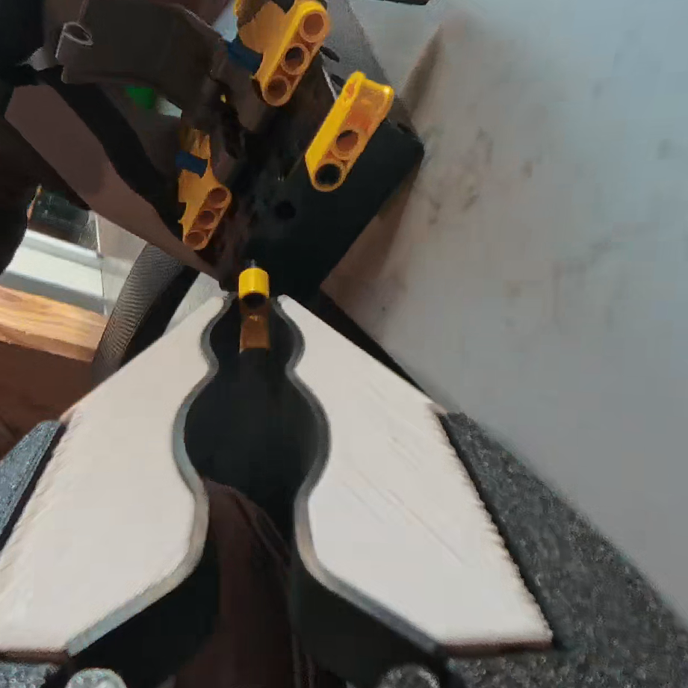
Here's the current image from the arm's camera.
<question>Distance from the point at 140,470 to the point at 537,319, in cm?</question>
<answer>About 6.6 cm.</answer>
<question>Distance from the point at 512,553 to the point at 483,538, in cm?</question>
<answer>About 0.4 cm.</answer>
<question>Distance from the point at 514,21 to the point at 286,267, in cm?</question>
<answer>About 7.0 cm.</answer>
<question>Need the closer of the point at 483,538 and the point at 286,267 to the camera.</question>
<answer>The point at 483,538.</answer>
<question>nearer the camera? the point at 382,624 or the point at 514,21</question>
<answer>The point at 382,624.</answer>
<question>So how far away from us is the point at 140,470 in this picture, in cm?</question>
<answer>About 8.1 cm.</answer>
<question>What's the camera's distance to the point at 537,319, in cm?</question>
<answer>About 10.2 cm.</answer>
